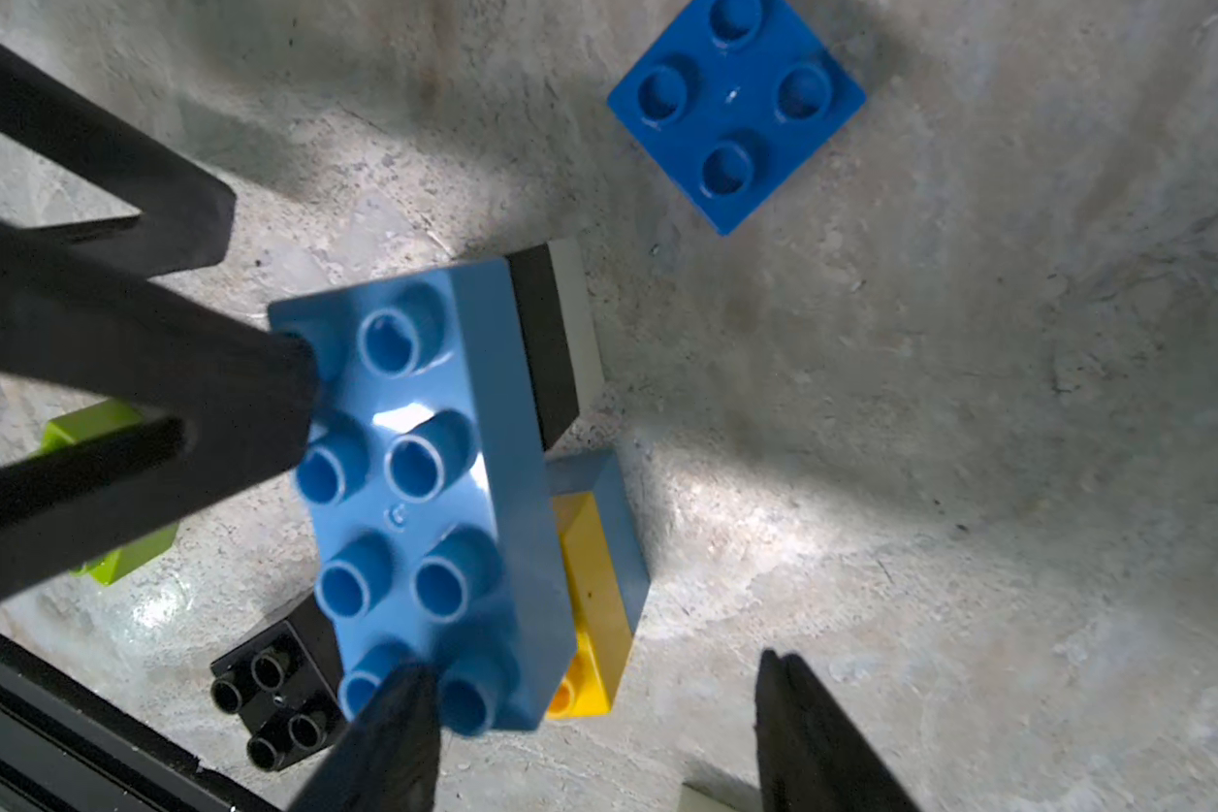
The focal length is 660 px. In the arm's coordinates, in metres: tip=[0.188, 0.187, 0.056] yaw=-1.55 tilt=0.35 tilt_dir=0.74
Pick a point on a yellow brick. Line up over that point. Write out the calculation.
Yellow brick: at (603, 635)
Going straight down, the gripper lands at: (641, 525)
Gap right in the image ≈ -0.003 m
Gap up in the image ≈ -0.008 m
Image right, in the arm's axes = (cos(yaw), sin(yaw)) = (cos(-1.55), sin(-1.55)) = (0.021, -1.000)
Image up, in the arm's axes = (-sin(yaw), cos(yaw)) = (1.000, 0.021)
Move = gap right × image right + gap up × image up = -0.003 × (0.021, -1.000) + (-0.008) × (1.000, 0.021) = (-0.008, 0.003) m
New position = tip + move = (0.188, 0.187) + (-0.008, 0.003) = (0.180, 0.190) m
Length of the move = √((-0.008)² + 0.003²) = 0.009 m
Lined up already (within 0.02 m)? 0.009 < 0.02, so yes
